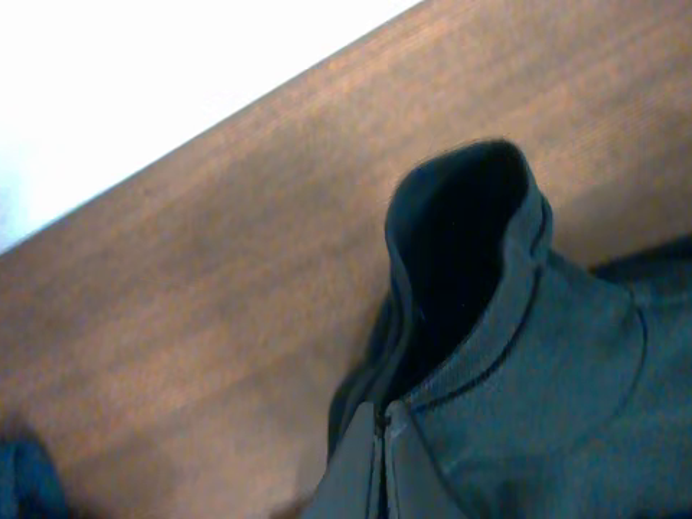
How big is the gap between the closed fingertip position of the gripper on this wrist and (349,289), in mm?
180

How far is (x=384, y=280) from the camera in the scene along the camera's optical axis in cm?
27.0

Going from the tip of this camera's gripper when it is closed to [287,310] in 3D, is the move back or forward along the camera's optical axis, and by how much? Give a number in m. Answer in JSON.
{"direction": "forward", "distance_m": 0.188}

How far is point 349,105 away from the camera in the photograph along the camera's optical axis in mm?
283

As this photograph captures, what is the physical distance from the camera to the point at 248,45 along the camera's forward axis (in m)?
0.26

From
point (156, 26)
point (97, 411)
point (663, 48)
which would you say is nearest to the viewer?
point (156, 26)

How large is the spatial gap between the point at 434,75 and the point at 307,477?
245mm

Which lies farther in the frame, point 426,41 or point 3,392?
point 3,392

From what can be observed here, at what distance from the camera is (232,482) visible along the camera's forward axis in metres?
0.28

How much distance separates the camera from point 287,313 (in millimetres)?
283

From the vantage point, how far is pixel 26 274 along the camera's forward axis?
331 millimetres

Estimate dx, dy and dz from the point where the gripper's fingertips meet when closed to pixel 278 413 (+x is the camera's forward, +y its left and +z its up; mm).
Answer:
(184, 47, -56)

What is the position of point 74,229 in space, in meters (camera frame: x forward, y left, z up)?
(0.325, 0.178, 0.020)

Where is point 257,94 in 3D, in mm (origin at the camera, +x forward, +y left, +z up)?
(296, 54, 102)

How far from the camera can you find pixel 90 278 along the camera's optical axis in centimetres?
31.9

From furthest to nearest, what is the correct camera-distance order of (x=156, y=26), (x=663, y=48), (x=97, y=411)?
(x=97, y=411) → (x=663, y=48) → (x=156, y=26)

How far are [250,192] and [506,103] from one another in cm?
16.1

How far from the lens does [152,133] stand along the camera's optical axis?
28.8 centimetres

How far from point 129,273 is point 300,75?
0.544ft

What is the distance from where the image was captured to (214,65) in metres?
0.26

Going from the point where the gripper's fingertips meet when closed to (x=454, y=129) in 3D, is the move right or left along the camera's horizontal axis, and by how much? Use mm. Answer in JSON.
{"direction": "right", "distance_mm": 55}

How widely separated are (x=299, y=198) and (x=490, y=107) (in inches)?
4.89

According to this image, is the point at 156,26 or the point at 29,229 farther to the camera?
the point at 29,229

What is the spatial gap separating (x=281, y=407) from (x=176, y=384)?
0.07 m

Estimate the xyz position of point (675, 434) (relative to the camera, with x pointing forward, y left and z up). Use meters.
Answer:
(0.212, -0.161, -0.086)
